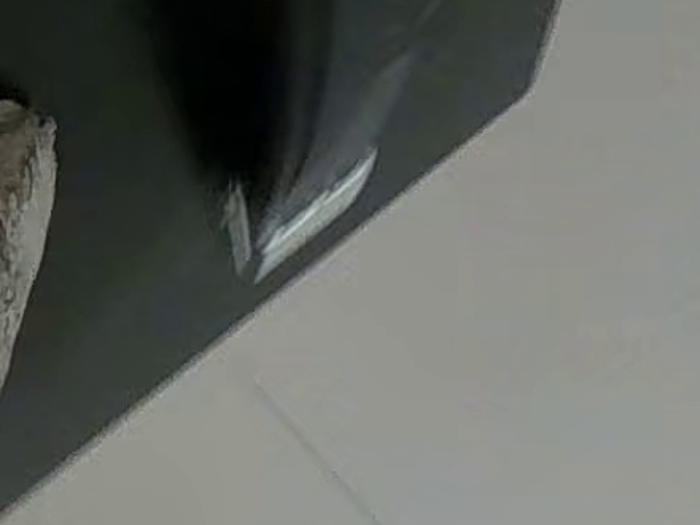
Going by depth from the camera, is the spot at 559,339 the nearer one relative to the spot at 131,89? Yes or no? No
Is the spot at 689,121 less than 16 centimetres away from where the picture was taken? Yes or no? No
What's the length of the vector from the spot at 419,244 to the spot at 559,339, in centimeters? 6.7 centimetres
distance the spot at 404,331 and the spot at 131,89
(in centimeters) 30.3 centimetres
